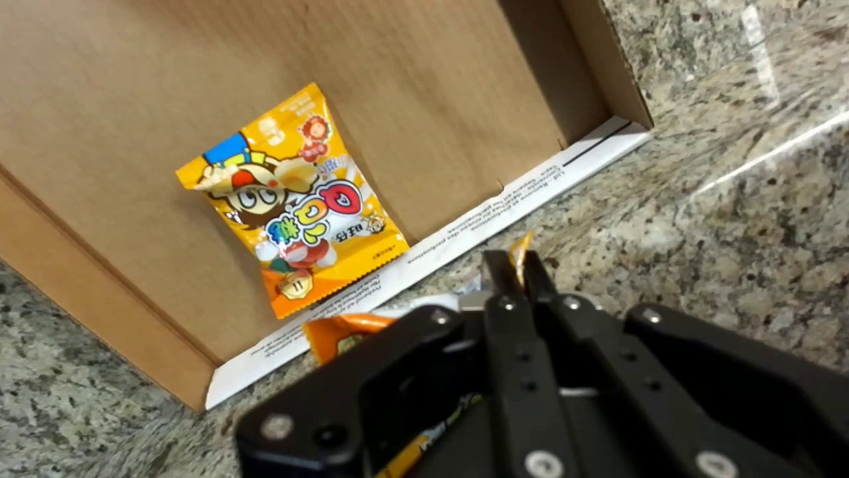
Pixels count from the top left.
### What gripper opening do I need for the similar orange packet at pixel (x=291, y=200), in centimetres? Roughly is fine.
around 8 cm

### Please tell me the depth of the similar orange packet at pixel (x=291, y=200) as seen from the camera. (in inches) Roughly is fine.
around 11 in

